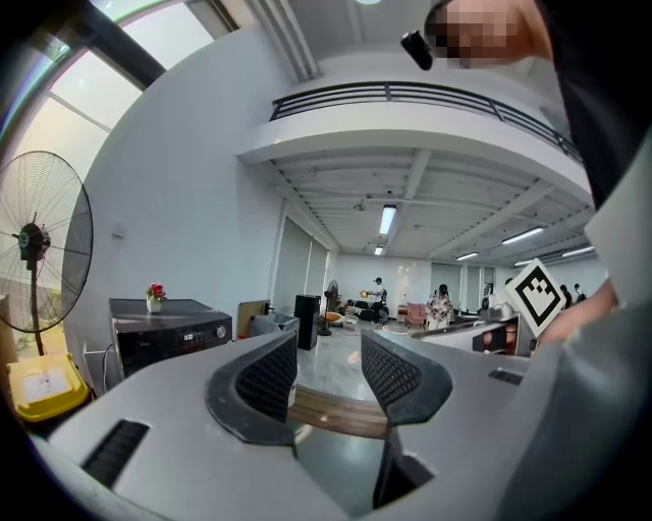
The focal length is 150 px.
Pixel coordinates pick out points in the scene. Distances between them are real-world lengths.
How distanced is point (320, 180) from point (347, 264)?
12.623ft

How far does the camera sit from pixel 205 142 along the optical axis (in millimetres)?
1006

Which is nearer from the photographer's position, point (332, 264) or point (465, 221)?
point (465, 221)

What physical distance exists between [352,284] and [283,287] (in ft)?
10.242

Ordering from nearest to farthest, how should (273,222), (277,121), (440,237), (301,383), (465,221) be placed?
(277,121) < (301,383) < (273,222) < (465,221) < (440,237)

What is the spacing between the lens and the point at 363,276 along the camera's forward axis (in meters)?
5.548

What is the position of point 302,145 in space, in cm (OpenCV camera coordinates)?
(-26.9, -111.6, 128.5)

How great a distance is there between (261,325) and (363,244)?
434.9cm

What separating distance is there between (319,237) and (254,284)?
292.2cm

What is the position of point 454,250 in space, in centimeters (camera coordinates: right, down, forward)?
(436.6, -28.1, 448.6)

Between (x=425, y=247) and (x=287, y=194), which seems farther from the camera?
(x=425, y=247)

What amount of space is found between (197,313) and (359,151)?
212.0 cm

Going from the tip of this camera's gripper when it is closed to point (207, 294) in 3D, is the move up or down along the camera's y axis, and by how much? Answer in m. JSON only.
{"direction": "down", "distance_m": 0.308}

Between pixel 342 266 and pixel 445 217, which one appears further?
pixel 342 266

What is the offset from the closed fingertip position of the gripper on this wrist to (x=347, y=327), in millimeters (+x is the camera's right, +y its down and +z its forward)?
(545, 2023, 4291)

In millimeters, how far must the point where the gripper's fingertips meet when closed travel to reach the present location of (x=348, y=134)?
1524

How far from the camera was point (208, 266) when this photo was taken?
1296 mm

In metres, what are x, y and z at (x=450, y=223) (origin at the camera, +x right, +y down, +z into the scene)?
(2.751, -0.810, 2.913)

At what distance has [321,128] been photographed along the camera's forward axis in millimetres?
1145

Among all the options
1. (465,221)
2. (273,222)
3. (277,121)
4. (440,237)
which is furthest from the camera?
(440,237)

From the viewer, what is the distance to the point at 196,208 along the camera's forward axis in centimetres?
109.7

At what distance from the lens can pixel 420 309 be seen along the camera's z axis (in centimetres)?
499.8

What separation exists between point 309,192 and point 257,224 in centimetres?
114.7

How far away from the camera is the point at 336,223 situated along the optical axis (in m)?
4.074

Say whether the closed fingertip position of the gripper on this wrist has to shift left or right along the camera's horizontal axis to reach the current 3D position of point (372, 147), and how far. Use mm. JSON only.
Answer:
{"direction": "right", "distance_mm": 476}

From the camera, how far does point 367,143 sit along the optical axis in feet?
3.871

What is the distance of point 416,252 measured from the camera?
17.141 feet
